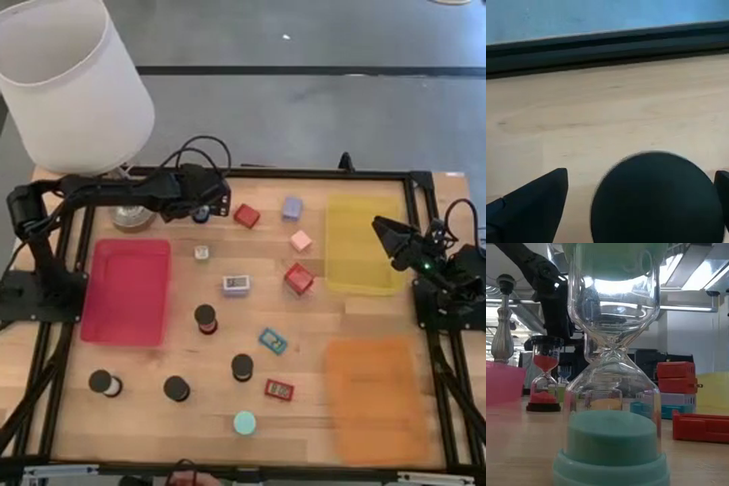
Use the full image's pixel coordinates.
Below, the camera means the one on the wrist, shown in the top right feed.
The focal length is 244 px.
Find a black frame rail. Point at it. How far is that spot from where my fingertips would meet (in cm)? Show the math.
Where the fingertips would meet: at (639, 179), depth ≈ 11.0 cm
Black frame rail: at (615, 48), depth ≈ 19.5 cm
Ahead = object depth - fingertip depth = 19.5 - 11.0 = 8.5 cm
Right of the fingertips ≈ -1.2 cm
Down from the fingertips ≈ -9.1 cm
Straight-line distance = √(ahead² + right² + down²) = √(8.5² + (-1.2)² + (-9.1)²) = 12.5 cm
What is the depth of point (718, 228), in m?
0.081
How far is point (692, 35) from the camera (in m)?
0.196
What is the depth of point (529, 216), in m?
0.073
